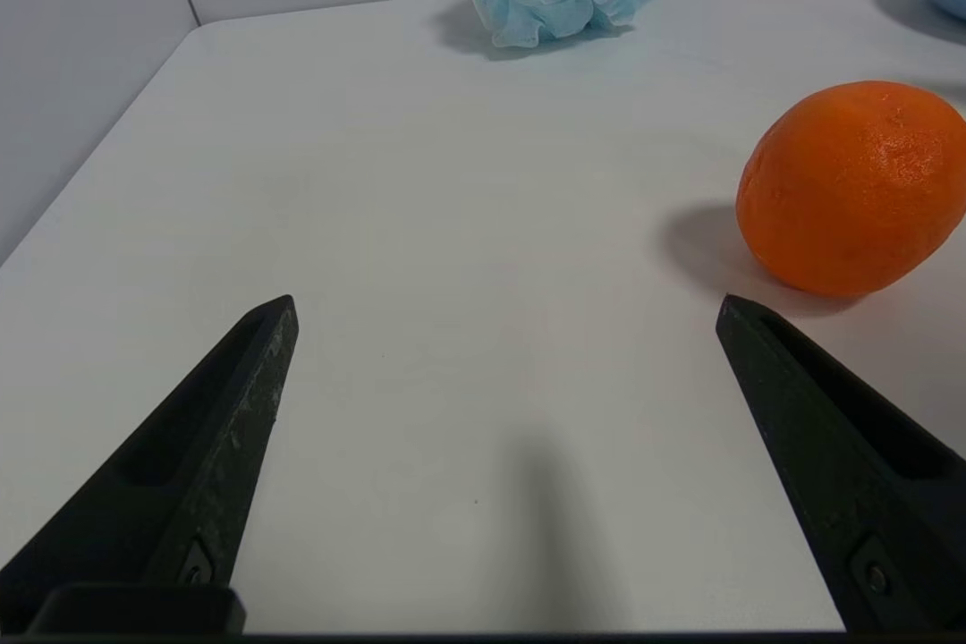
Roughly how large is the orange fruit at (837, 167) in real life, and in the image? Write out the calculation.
Real size ≈ 6.9 cm
Opposite edges: (785, 114), (927, 257)
Apparent size = √((927 - 785)² + (257 - 114)²) = 202 px
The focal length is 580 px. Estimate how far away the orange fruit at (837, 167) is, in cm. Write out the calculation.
Depth = focal length · real size / apparent size = 580 · 6.9 / 202 = 19.8 cm
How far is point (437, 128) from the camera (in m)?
0.359
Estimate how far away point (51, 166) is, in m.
0.357
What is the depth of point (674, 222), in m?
0.273
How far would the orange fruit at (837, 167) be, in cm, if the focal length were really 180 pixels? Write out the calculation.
Depth = focal length · real size / apparent size = 180 · 6.9 / 202 = 6.1 cm
